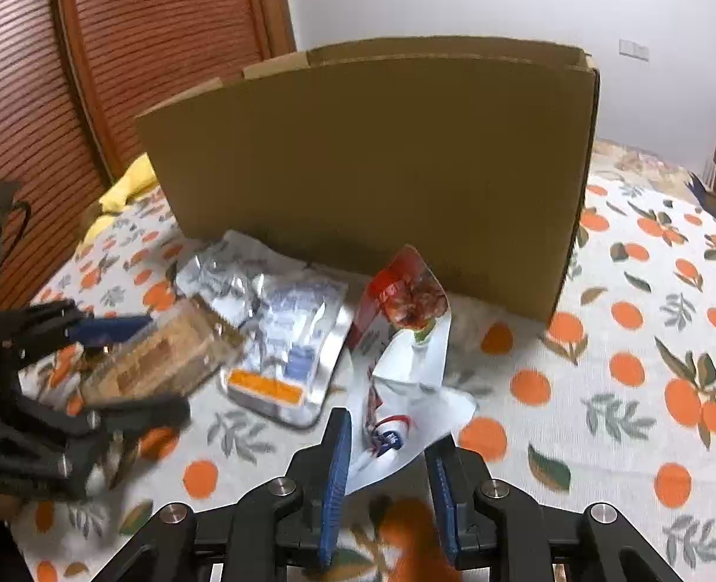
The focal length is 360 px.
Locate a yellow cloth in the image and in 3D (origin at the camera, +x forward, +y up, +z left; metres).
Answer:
[120, 189], at (0.595, 0.214, 0.480)

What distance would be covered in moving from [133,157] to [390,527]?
0.97 metres

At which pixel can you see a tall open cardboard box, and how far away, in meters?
(384,171), 0.153 meters

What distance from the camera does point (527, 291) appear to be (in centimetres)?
15.6

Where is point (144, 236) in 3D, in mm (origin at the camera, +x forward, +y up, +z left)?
(329, 61, 223)

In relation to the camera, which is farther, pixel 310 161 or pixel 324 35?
pixel 324 35

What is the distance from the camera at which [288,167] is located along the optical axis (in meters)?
0.18

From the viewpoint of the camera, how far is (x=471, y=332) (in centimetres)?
16.7

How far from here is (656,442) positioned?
0.10 metres

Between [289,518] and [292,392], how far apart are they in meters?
0.08

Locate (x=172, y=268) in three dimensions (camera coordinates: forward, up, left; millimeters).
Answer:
(264, 21, 149)

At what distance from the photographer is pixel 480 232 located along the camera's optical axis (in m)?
0.15

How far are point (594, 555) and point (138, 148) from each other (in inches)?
40.79

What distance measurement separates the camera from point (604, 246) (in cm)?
20.0

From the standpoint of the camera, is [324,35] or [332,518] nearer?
[332,518]

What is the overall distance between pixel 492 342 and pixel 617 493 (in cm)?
9.0

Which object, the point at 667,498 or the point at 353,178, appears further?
the point at 353,178

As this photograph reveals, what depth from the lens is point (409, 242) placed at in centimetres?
17.5

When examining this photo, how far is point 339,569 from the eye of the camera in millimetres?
97

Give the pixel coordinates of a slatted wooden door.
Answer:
(102, 54)

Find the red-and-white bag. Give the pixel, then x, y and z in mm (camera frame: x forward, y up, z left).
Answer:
[407, 342], at (123, -18, -17)
